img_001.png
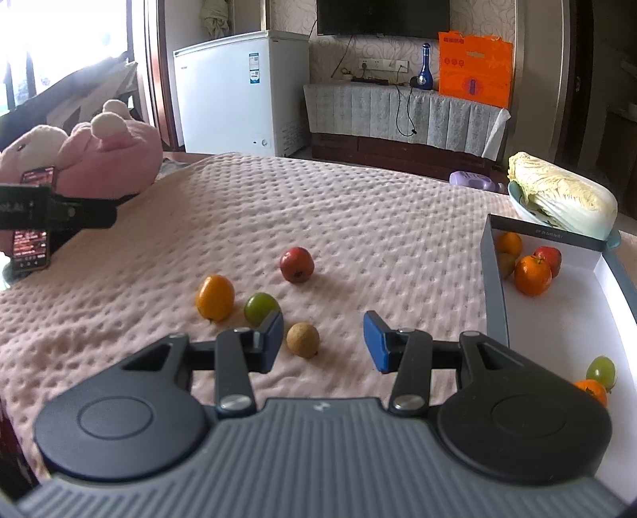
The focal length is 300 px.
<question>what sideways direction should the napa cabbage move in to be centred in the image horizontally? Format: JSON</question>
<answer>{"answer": "left"}</answer>
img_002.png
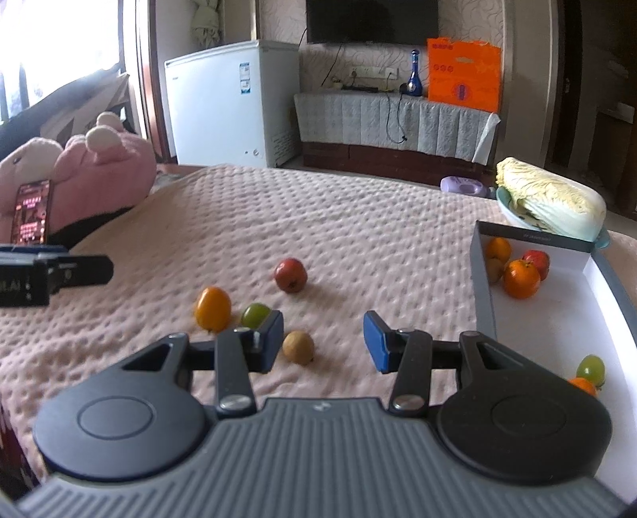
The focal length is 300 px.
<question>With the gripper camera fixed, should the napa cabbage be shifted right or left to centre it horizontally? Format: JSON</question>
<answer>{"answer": "left"}</answer>
